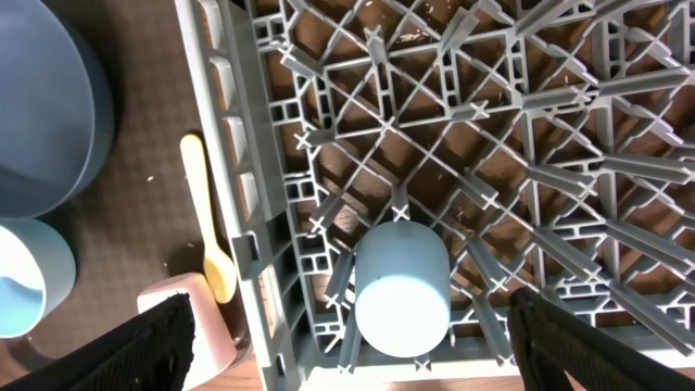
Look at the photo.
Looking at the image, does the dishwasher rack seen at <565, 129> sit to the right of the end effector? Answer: yep
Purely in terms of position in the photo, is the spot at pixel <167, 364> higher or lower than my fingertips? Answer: lower
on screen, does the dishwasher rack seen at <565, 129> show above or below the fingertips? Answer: above
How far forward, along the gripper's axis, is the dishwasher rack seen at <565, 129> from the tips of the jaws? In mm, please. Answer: 189mm
